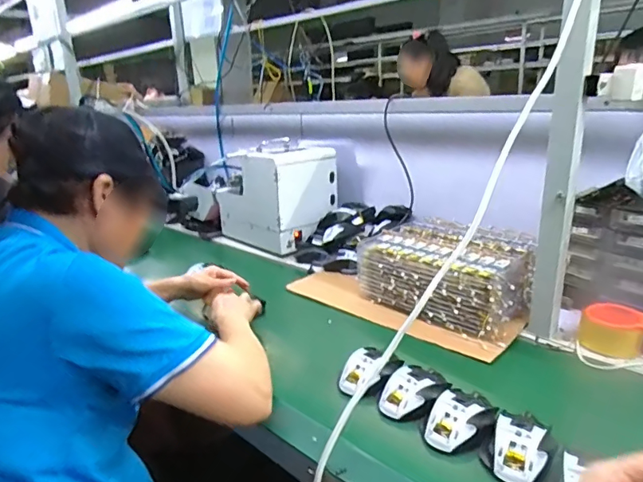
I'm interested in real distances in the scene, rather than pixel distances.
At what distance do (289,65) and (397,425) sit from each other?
2002 mm

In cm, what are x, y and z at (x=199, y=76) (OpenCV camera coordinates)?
(-58.0, -78.3, 221.5)

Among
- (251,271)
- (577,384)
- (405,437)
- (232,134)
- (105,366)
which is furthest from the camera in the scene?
(232,134)

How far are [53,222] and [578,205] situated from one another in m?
0.86

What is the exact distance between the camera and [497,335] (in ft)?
2.69

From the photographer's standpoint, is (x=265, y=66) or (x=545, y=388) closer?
(x=545, y=388)

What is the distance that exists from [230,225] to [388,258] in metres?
0.62

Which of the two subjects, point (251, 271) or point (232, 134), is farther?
point (232, 134)

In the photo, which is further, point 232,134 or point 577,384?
point 232,134

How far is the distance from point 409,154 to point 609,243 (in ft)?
1.72

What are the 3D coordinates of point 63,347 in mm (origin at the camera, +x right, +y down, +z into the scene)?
(-298, 123, 533)

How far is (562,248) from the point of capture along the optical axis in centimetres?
78.7

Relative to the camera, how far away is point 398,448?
0.60m

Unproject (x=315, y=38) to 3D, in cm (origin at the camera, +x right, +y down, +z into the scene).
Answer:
(-2.9, -97.9, 228.1)

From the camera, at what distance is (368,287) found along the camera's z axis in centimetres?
99.9

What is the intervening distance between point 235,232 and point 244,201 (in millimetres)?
97

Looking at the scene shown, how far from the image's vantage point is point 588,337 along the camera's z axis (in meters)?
0.82

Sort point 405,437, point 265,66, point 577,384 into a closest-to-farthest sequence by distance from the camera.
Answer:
point 405,437, point 577,384, point 265,66

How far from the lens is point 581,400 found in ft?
2.62

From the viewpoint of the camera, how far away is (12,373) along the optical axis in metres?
0.53

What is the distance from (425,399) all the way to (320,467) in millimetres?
179

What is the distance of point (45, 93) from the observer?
2.40 m

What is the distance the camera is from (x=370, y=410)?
671 millimetres
